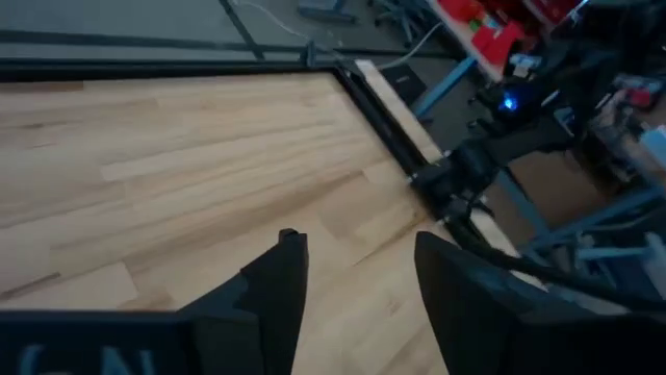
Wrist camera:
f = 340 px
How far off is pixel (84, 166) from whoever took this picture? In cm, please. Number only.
38.4
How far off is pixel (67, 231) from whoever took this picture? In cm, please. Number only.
34.1
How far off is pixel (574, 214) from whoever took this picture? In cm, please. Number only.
210.6
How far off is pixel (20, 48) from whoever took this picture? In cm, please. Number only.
139.4
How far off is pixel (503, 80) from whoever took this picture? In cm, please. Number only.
50.5
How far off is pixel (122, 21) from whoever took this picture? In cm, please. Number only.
177.5
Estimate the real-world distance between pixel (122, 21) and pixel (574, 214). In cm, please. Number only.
286.7
